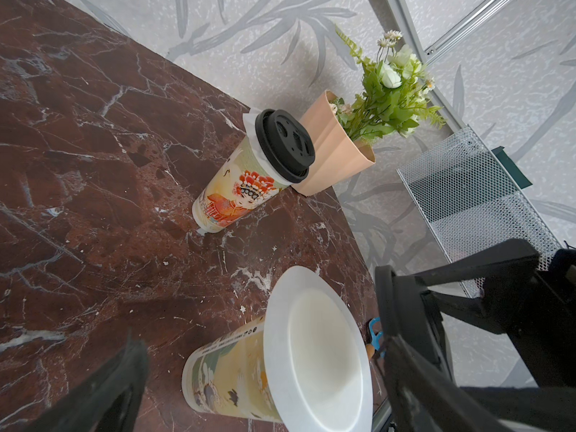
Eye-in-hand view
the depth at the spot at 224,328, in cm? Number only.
31.5

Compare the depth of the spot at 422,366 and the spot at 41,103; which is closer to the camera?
spot at 422,366

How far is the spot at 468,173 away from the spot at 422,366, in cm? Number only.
67.0

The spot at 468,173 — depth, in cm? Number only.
61.6

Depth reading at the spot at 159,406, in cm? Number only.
22.5

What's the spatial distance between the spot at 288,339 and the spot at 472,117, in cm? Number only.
81.7

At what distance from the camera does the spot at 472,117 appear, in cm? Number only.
71.7

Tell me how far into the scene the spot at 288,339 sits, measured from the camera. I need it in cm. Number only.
15.8

